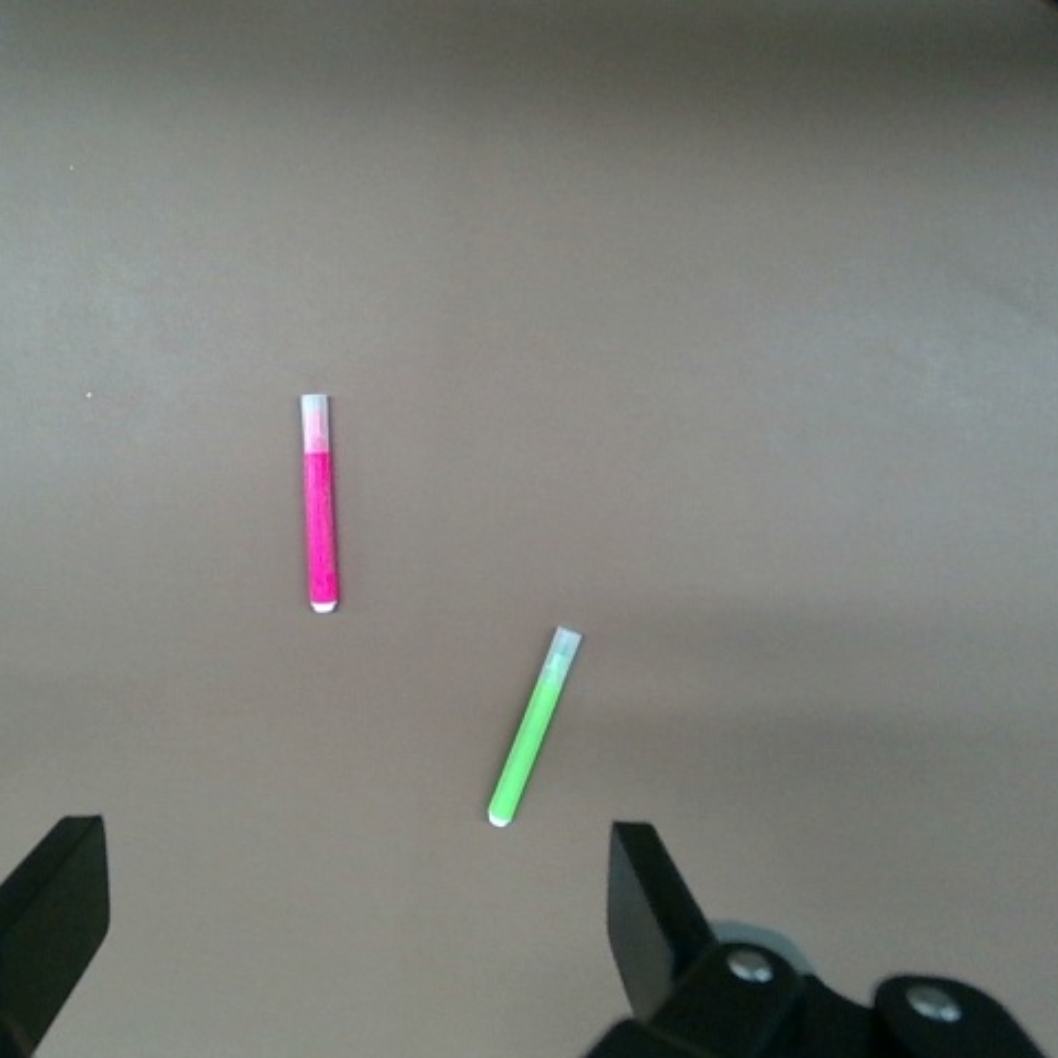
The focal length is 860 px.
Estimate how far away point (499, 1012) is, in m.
0.56
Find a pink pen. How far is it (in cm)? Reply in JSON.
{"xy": [314, 406], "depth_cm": 51.4}
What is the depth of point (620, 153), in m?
0.50
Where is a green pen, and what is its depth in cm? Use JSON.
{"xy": [530, 739], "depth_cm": 52.6}
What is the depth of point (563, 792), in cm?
54.0
